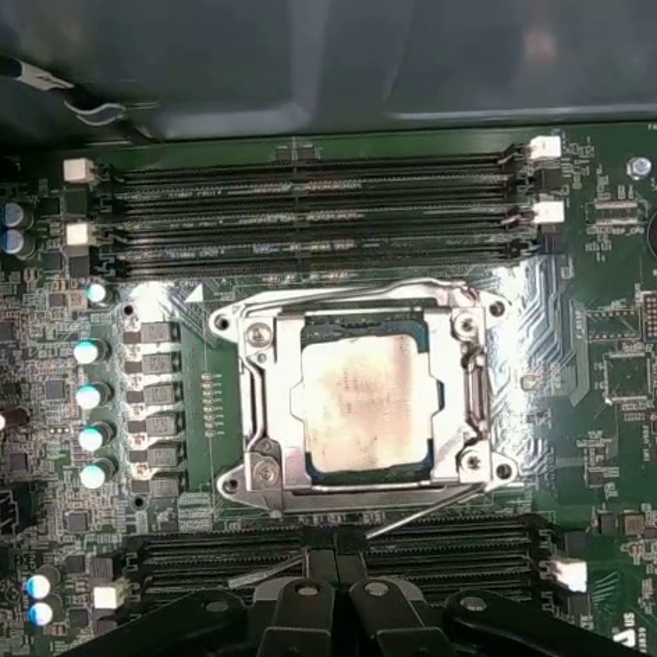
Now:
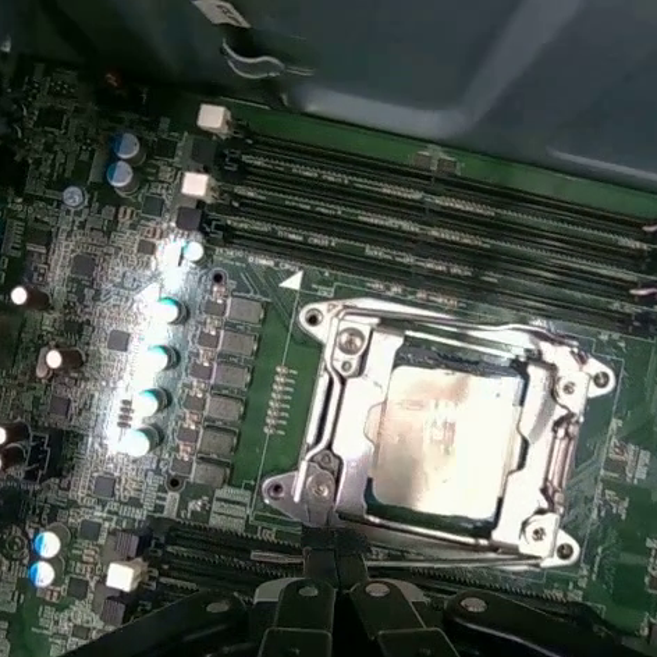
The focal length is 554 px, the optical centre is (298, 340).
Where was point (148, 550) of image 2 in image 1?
[125, 568]
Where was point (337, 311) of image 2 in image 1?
[241, 311]
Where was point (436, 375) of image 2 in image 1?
[342, 344]
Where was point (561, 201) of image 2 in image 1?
[417, 157]
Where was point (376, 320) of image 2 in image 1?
[278, 310]
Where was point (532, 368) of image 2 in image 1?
[428, 315]
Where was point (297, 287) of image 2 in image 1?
[200, 299]
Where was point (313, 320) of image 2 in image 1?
[223, 325]
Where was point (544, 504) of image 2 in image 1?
[473, 434]
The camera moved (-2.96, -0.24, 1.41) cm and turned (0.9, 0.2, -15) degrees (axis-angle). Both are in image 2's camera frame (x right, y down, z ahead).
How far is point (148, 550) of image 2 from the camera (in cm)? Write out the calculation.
Match in image 1: (125, 568)
Lens distortion: small
Corrected for the turn = (125, 568) rotated by (-0.9, -0.2, 15) degrees = (67, 525)
Parallax in x = 67 - 148 = -81 px
Pixels from centre = 67 - 298 = -231 px
Depth = (focal length * move right - pixels from centre * move ahead) / parallax = (554 * (-2.96) - (-231) * 1.41) / (-81) = (-1639.84 - (-325.71)) / (-81) = -1314.13 / (-81) = 16.2 cm
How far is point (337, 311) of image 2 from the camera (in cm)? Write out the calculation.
Match in image 1: (241, 311)
Lens distortion: small
Corrected for the turn = (241, 311) rotated by (-0.9, -0.2, 15) degrees = (247, 306)
Parallax in x = 247 - 337 = -90 px
Pixels from centre = 247 - 298 = -51 px
Depth = (focal length * move right - pixels from centre * move ahead) / parallax = (554 * (-2.96) - (-51) * 1.41) / (-90) = (-1639.84 - (-71.91)) / (-90) = -1567.93 / (-90) = 17.4 cm
